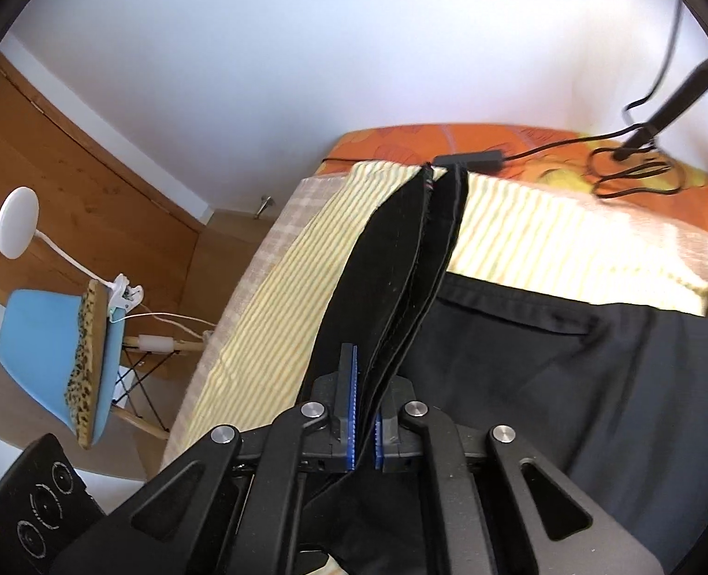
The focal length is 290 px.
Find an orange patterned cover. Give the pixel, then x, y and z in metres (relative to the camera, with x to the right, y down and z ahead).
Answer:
(472,140), at (0.125, -0.156, 0.259)

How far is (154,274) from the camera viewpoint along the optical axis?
48.00 inches

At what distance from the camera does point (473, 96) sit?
0.798 feet

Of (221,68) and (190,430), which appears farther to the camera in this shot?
(221,68)

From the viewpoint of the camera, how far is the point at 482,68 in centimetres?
20.5

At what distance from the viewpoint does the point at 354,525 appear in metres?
0.128

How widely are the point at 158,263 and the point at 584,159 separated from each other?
1599 mm

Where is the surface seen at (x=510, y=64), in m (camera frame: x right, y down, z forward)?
(0.149, -0.212, 0.180)

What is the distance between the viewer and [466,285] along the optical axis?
17.8cm

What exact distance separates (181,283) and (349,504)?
5.008ft

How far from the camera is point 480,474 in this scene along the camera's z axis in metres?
0.062

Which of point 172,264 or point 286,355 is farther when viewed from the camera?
point 172,264

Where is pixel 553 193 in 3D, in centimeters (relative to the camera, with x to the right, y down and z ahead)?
(16.1, -7.6, 18.3)

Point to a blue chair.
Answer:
[53, 359]

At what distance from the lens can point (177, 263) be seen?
1308 millimetres

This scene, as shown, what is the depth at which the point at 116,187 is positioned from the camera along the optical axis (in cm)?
94.9

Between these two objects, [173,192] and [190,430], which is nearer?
[190,430]

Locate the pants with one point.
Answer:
(402,275)

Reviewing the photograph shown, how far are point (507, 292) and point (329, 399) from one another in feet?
0.442

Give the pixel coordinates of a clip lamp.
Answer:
(16, 221)

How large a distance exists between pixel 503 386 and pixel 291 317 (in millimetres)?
184
